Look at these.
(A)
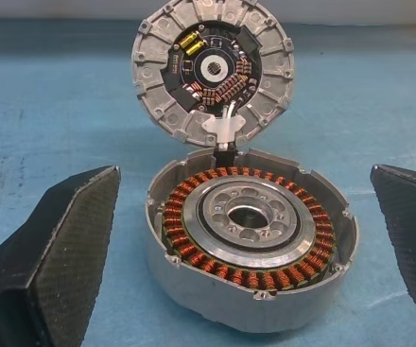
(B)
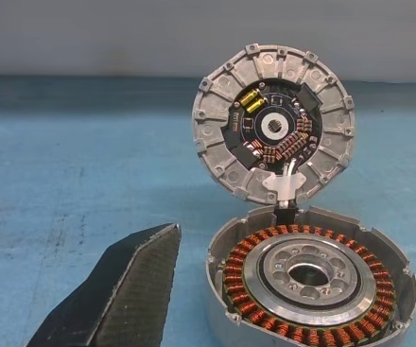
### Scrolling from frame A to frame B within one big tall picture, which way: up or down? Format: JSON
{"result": "up"}

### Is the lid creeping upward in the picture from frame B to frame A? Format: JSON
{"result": "yes"}

